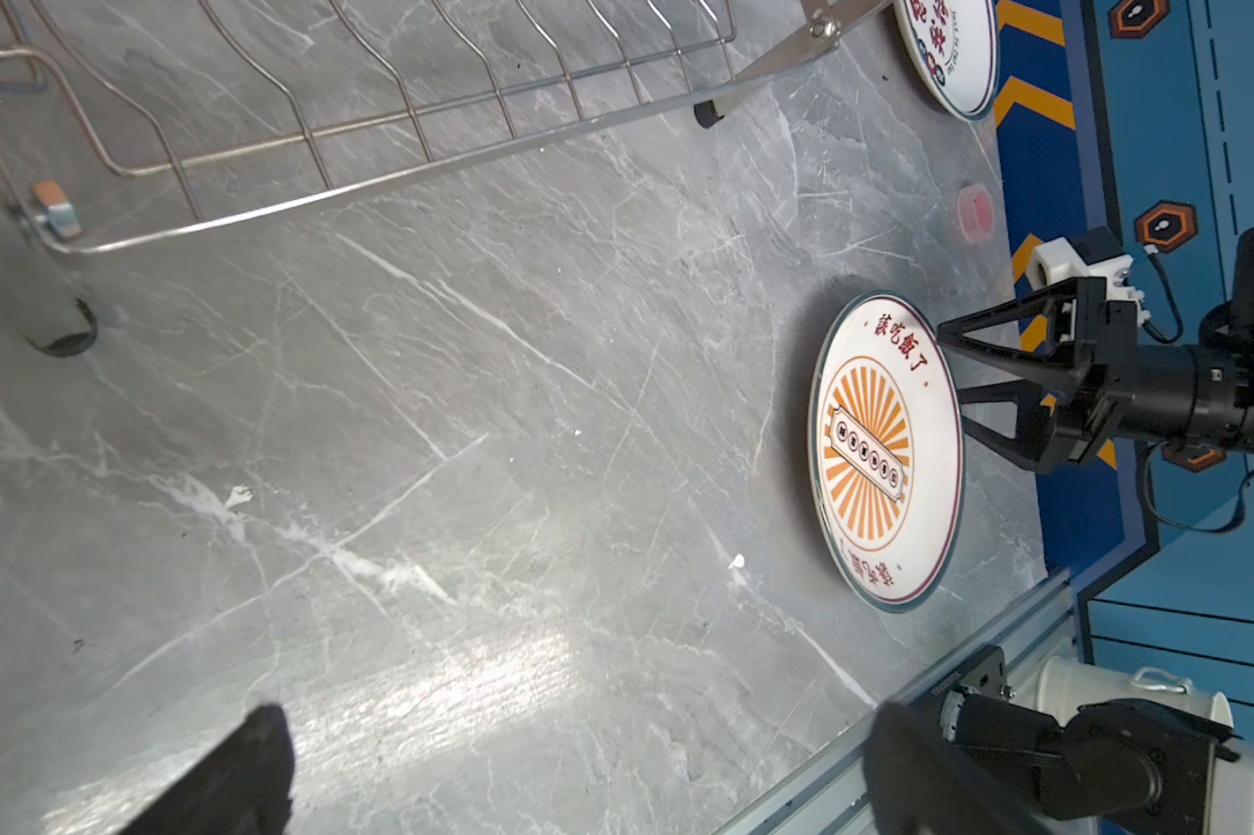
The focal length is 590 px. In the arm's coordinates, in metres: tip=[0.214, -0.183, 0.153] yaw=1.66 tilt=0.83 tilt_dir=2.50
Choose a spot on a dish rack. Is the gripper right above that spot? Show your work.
Dish rack: at (626, 61)
Where the gripper would land: (336, 600)
Gap right in the image ≈ 0.129 m
Gap up in the image ≈ 0.237 m
Image right, in the arm's axes = (cos(yaw), sin(yaw)) = (cos(1.66), sin(1.66)) = (-0.089, 0.996)
Image up, in the arm's axes = (-sin(yaw), cos(yaw)) = (-0.996, -0.089)
Move = gap right · image right + gap up · image up = 0.129 · (-0.089, 0.996) + 0.237 · (-0.996, -0.089) = (-0.248, 0.107) m
New position = tip + move = (0.214, -0.183) + (-0.248, 0.107) = (-0.034, -0.076) m
Length of the move = √((-0.248)² + 0.107²) = 0.270 m
Lined up (within 0.02 m)? 0.270 ≥ 0.02, so no
